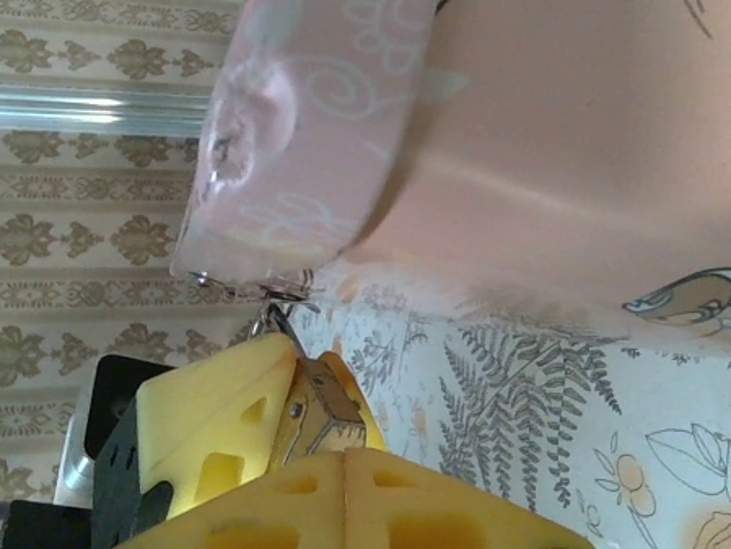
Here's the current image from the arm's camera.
Query: Hey, which is nearer the camera, the spot at pixel (95, 546) or the spot at pixel (337, 316)?
1) the spot at pixel (95, 546)
2) the spot at pixel (337, 316)
Result: 1)
Query: Estimate, in the real 3D scene, the distance from the spot at pixel (349, 378) to the spot at pixel (337, 316).
1) 23.1 cm
2) 15.3 cm
3) 34.7 cm
4) 52.2 cm
Result: 3)
Query: Could you tell me how far apart the spot at pixel (116, 412) and the spot at pixel (100, 126) really are?
1) 69.9 cm
2) 105.8 cm
Result: 1)
Query: Along the viewing direction, how far away is the spot at pixel (181, 109)?
1) 176.6 cm
2) 82.6 cm
3) 807.7 cm
4) 377.7 cm
Result: 2)
Query: How much further away from here is the spot at pixel (116, 412) than the spot at pixel (349, 378)?
1) 11.7 cm
2) 6.5 cm
3) 2.1 cm
4) 3.7 cm
Result: 2)
Query: how far away is the spot at pixel (204, 386) from the spot at pixel (181, 109)
1) 76.2 cm
2) 157.8 cm
Result: 1)
Query: I want the one farther from the camera, the spot at pixel (100, 126) or the spot at pixel (204, 386).
1) the spot at pixel (204, 386)
2) the spot at pixel (100, 126)
Result: 2)
